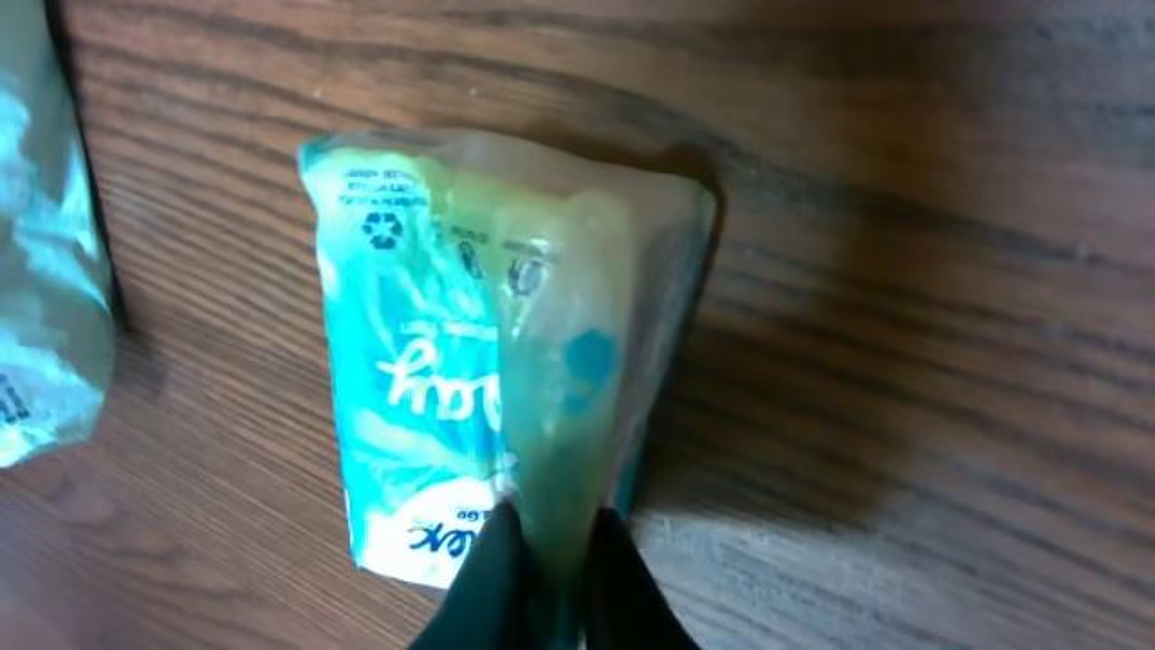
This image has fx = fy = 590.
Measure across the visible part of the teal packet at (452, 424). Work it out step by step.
Real size ≈ 7.3 cm
Edges: (415, 581), (519, 140)
Size in the image = √((519 − 415)² + (581 − 140)²) = 453 px
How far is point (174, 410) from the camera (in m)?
0.162
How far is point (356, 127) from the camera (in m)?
0.102
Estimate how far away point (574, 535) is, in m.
0.076
